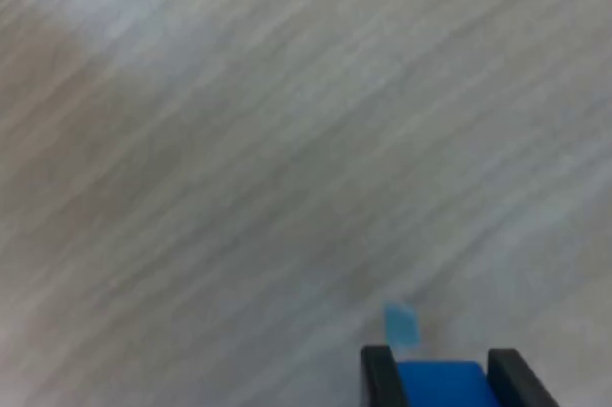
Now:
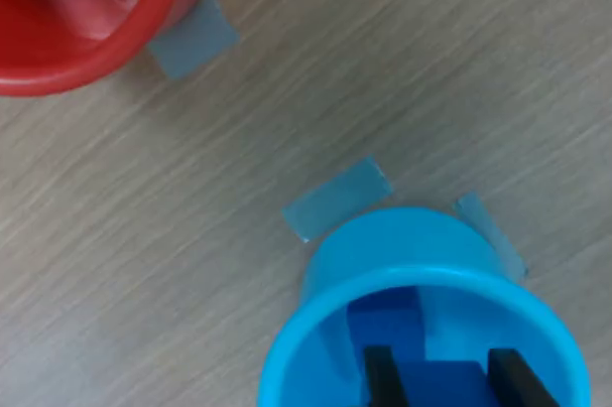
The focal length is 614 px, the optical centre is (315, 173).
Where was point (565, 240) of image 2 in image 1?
out of view
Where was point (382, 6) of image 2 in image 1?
out of view
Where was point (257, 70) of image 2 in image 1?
out of view
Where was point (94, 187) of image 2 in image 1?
out of view
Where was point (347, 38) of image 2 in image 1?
out of view
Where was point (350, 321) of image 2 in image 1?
out of view
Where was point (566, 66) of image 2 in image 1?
out of view
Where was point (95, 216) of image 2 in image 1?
out of view
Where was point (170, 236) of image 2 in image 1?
out of view
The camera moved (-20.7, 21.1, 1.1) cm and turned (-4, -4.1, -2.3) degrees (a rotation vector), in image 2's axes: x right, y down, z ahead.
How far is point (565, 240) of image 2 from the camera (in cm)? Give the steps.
Match in image 1: out of view, so can't triangulate
Estimated depth: about 24.7 cm
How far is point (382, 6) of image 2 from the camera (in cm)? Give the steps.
Match in image 1: out of view, so can't triangulate
Estimated depth: about 22.3 cm
